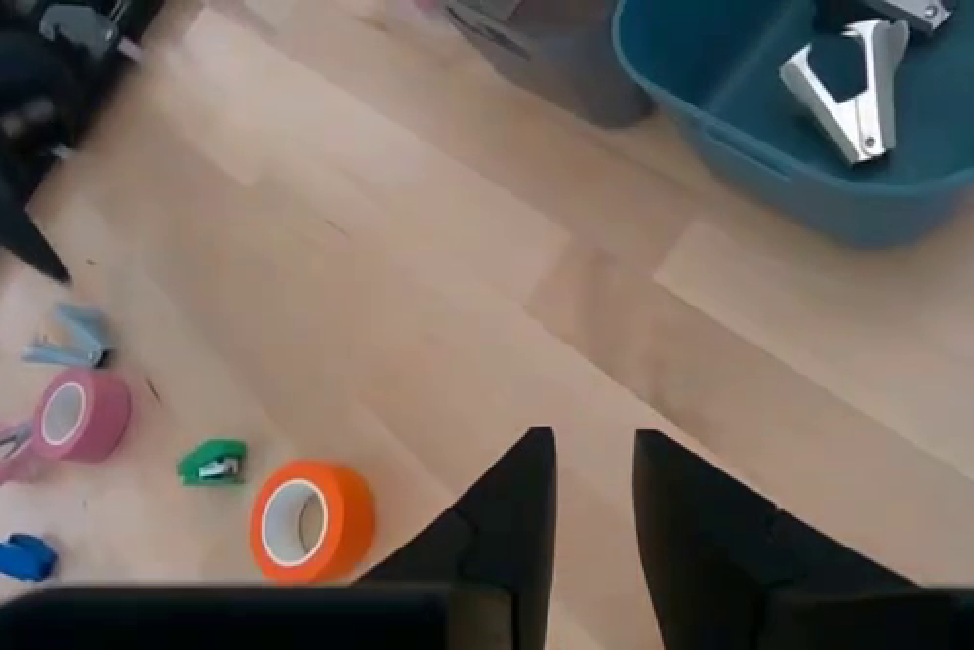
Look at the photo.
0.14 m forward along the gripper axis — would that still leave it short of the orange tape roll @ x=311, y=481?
Yes
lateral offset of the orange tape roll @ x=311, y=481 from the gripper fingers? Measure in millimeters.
126 mm left
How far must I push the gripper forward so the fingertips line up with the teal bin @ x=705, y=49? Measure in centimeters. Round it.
About 22 cm
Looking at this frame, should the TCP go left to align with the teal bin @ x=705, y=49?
No
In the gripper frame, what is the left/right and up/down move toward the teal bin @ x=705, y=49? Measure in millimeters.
64 mm right, 82 mm up
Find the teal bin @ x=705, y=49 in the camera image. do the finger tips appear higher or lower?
Lower
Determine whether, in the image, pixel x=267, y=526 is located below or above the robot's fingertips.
Below
